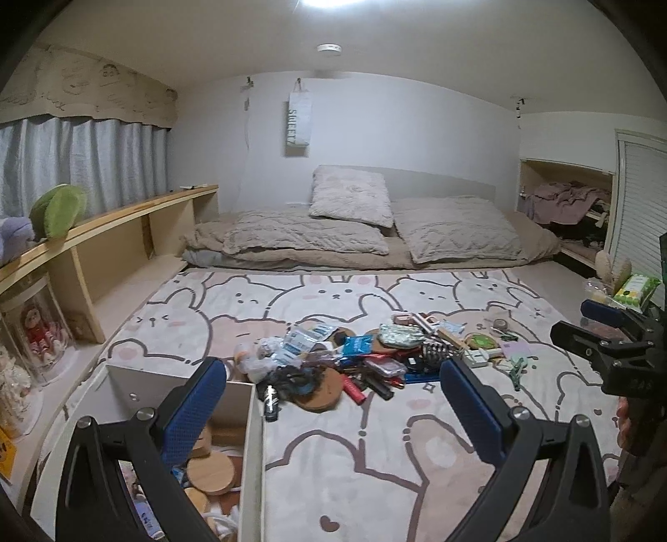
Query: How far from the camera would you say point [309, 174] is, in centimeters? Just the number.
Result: 127.0
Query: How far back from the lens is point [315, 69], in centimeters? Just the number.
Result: 99.5
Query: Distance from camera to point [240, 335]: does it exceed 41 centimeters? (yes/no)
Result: Yes.
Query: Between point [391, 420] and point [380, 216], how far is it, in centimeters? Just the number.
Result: 92.5
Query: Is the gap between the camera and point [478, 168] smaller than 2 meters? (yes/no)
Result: Yes.
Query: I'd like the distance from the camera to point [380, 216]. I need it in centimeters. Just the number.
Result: 112.4
